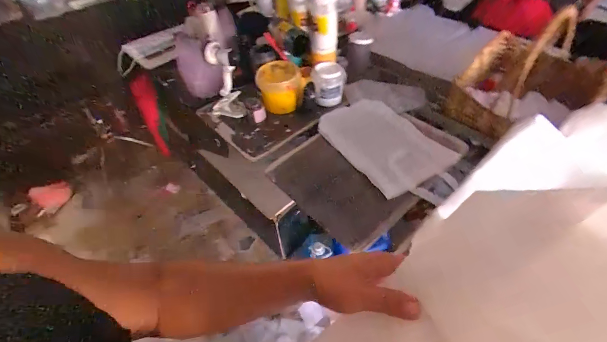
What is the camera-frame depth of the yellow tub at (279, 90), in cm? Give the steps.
Opposite edges: (279, 60), (279, 114)
Real size across the line of sight ≈ 21.1 cm
Apparent size = 114 - 60 = 54 px
Focal length ≈ 290 px
Distance from the camera = focal length * real size / apparent size = 290 * 21.1 / 54 = 113.3 cm
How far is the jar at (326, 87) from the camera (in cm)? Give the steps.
Opposite edges: (328, 61), (328, 107)
Real size across the line of sight ≈ 17.8 cm
Apparent size = 107 - 61 = 46 px
Distance from the camera = focal length * real size / apparent size = 290 * 17.8 / 46 = 112.2 cm
